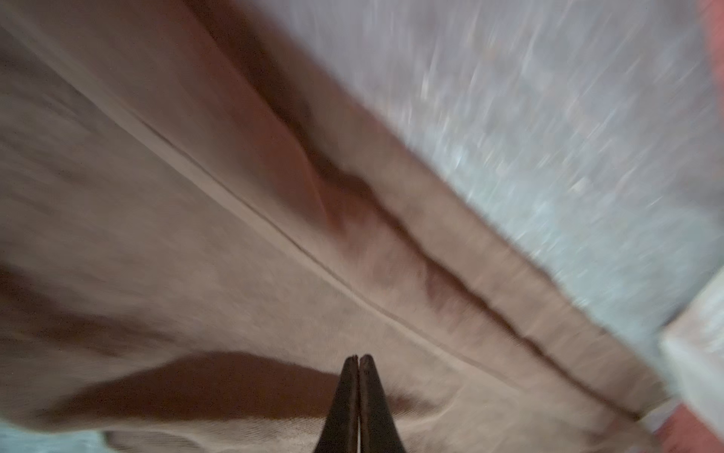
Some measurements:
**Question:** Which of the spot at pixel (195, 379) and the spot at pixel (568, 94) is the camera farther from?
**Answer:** The spot at pixel (568, 94)

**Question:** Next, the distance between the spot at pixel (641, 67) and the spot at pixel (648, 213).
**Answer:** 15.1 centimeters

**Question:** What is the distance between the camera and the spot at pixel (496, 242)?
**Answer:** 21.7 centimeters

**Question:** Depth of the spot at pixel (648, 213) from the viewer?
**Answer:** 27.5 centimeters

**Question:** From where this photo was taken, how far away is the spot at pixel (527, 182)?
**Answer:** 20.9 centimeters

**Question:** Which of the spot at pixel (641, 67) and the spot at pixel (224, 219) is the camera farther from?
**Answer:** The spot at pixel (641, 67)

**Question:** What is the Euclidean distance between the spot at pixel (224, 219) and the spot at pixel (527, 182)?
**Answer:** 22.5 centimeters

